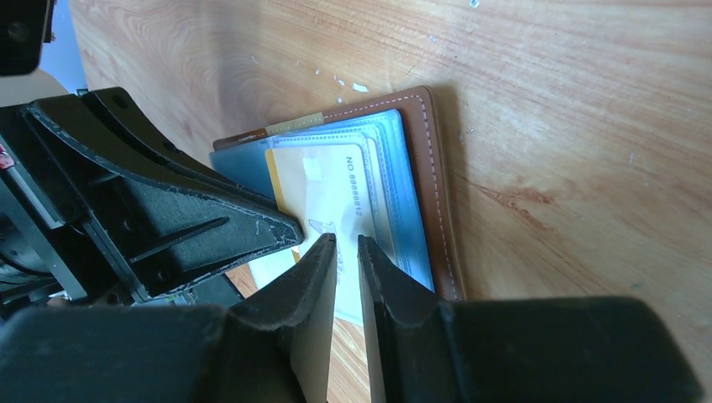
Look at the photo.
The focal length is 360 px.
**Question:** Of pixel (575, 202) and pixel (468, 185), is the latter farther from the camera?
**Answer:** Yes.

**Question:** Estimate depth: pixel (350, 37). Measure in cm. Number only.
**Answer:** 14.1

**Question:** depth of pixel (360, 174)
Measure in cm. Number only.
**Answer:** 13.9

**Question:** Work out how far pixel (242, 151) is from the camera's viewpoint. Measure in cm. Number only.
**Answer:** 18.7

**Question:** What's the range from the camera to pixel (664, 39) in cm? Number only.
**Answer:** 7.8

